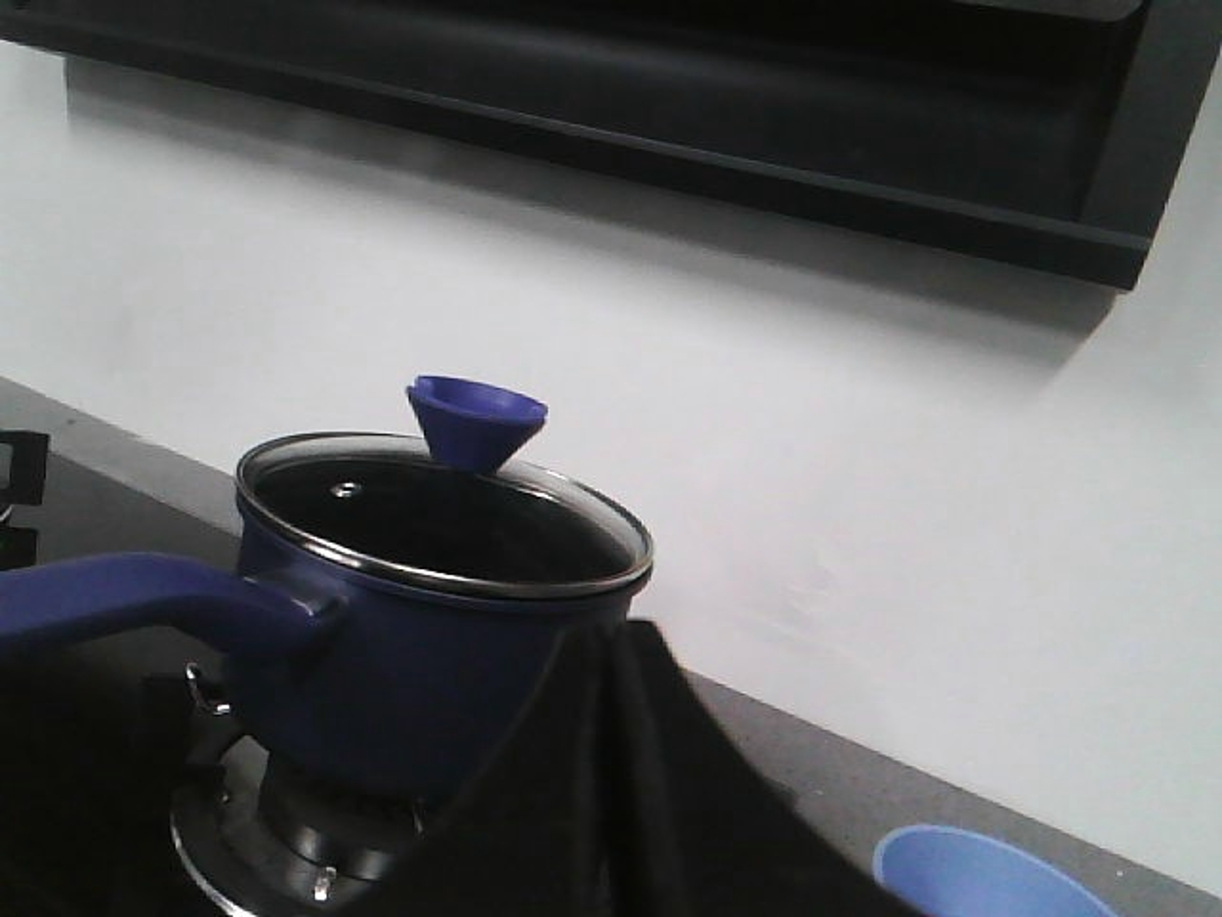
Question: Roughly where is the blue cone-shaped knob relative to the camera, in inches? Use x right, y down, z forward for the axes and give x, y, z.
Answer: [-2.2, -0.3, 14.7]

